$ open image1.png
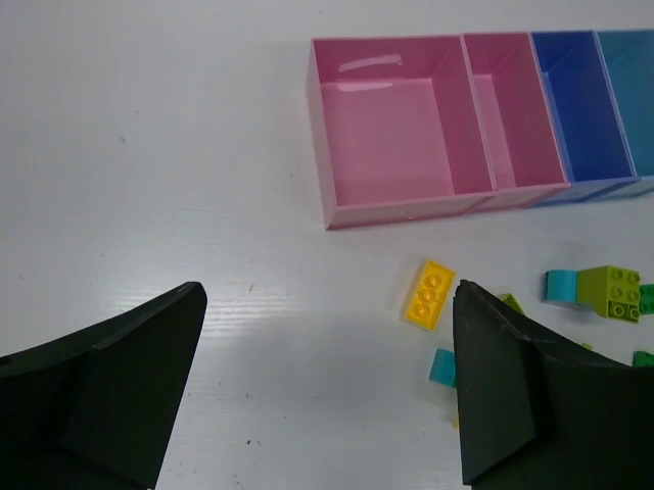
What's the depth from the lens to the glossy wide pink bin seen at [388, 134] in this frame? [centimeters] 43.5 centimeters.
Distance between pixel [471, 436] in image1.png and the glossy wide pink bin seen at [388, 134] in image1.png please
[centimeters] 37.0 centimeters.
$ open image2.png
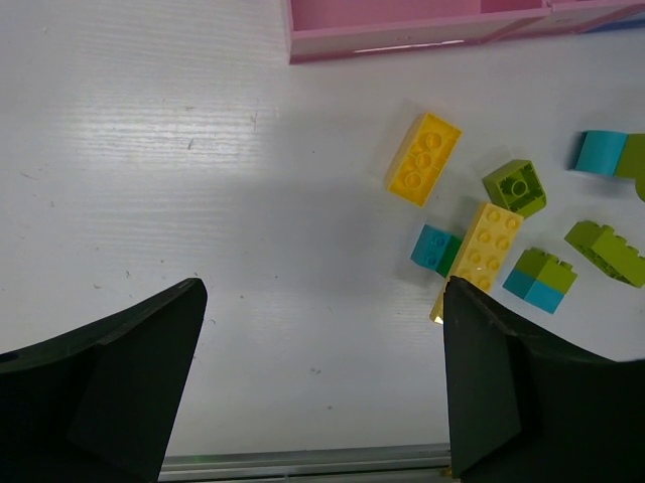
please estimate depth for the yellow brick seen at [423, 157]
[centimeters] 28.7 centimeters.
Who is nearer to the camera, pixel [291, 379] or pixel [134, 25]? Pixel [134, 25].
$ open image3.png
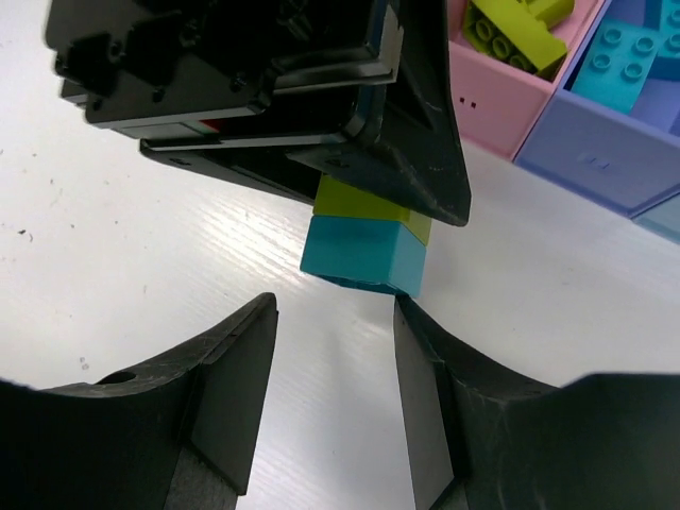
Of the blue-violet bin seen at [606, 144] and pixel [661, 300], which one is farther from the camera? Pixel [661, 300].
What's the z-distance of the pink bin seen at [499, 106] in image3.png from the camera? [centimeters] 21.3 centimeters.
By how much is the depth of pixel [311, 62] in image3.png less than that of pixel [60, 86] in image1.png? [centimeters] 33.7 centimeters.
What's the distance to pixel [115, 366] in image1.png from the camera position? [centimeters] 9.1 centimeters.
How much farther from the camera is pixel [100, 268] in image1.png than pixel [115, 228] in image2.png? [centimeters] 7.3 centimeters.
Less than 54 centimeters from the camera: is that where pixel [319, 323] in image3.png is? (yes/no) Yes.
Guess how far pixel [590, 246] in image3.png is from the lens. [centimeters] 23.9 centimeters.
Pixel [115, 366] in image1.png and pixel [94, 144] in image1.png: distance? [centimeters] 37.5 centimeters.
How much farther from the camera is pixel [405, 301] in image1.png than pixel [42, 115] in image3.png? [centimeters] 9.5 centimeters.
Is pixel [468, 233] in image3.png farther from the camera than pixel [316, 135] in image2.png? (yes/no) No.
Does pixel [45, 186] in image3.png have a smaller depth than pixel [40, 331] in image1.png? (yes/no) Yes.
